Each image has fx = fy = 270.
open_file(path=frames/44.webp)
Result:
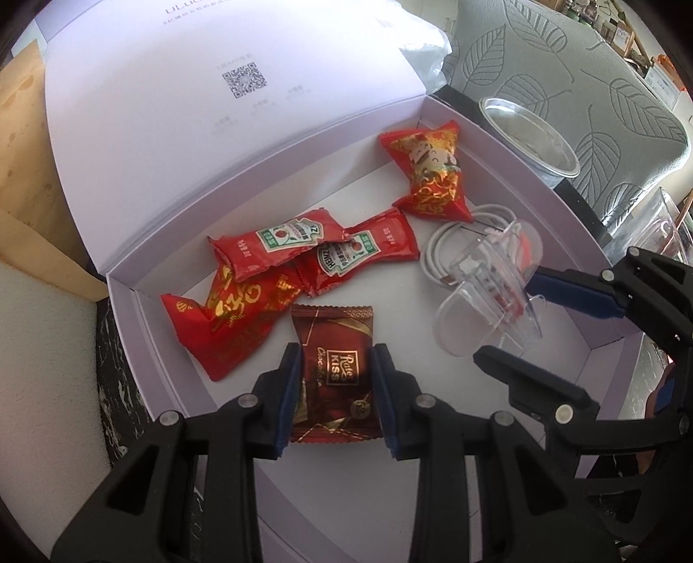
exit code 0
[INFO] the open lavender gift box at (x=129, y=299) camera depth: 4.0 in
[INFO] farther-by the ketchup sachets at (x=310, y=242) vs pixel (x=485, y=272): 1.5 in
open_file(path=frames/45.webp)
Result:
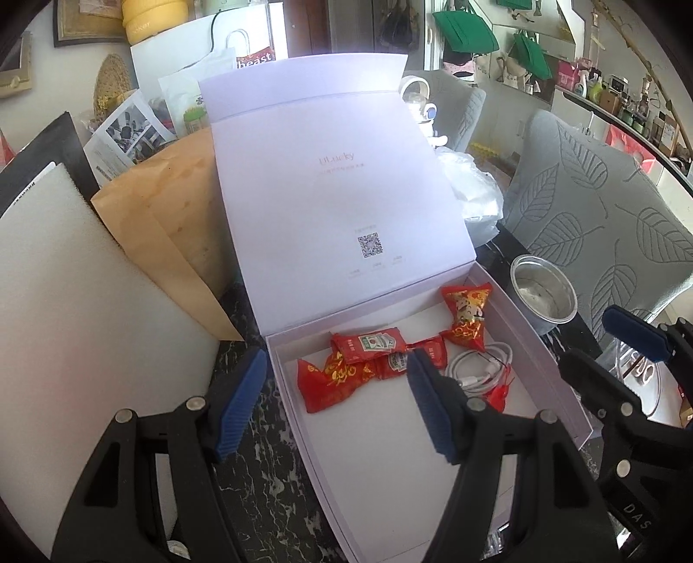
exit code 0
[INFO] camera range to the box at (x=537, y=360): 7.6 in
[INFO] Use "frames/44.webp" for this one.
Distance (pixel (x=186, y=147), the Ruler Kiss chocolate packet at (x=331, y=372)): 4.9 in
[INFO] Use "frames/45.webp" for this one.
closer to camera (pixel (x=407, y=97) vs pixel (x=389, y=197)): Pixel (x=389, y=197)
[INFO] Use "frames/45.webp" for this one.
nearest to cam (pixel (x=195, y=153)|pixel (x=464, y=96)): Pixel (x=195, y=153)
